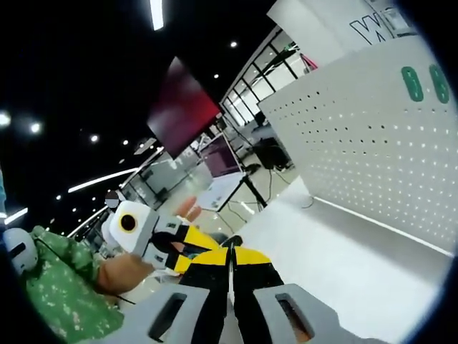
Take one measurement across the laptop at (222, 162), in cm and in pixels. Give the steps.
True size ~ 37.4 cm
Edges: (219, 209), (224, 135)
Apparent size = sqrt((224 - 219)**2 + (209 - 135)**2) = 74 px
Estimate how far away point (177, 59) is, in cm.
46.7
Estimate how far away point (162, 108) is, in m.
0.719
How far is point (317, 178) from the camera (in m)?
0.397
